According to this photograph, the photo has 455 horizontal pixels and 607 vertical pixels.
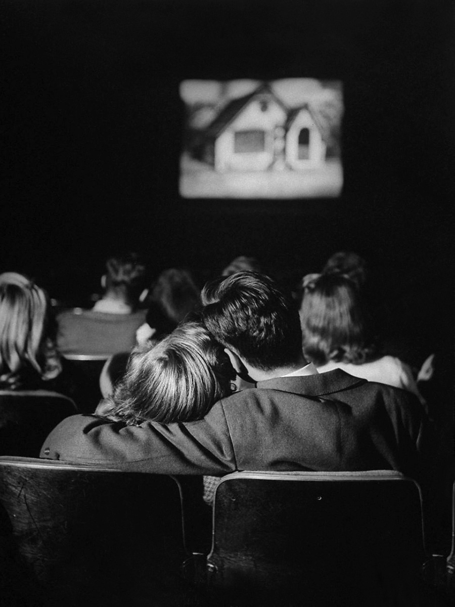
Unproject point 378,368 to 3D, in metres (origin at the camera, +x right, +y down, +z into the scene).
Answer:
(0.52, 0.23, 1.85)

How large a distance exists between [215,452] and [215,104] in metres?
4.95

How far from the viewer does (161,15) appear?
4.89 meters

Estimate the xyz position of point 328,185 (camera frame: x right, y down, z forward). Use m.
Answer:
(1.07, -1.25, 5.62)

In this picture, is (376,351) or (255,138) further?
(255,138)

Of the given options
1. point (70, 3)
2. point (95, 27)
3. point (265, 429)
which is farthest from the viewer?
point (95, 27)

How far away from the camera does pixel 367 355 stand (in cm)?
184

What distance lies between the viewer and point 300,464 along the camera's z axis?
115 cm

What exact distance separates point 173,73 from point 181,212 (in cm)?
146

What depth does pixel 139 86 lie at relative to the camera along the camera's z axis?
5.60m

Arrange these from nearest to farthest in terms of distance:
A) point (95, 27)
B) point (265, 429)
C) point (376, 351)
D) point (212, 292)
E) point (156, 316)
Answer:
point (265, 429) < point (212, 292) < point (376, 351) < point (156, 316) < point (95, 27)

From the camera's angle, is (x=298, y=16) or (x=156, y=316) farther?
(x=298, y=16)

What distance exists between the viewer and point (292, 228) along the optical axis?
19.6 ft

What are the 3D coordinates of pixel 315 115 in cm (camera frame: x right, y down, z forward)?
(89, -192, 541)

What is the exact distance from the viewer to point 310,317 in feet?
6.23

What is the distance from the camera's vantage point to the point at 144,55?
5.36m

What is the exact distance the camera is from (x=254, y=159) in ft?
17.9

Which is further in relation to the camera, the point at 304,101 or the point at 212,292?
the point at 304,101

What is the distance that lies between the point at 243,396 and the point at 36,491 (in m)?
0.45

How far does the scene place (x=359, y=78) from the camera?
499 centimetres

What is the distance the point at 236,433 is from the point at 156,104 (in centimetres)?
524

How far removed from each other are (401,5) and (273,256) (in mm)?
2716

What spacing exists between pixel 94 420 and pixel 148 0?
357cm
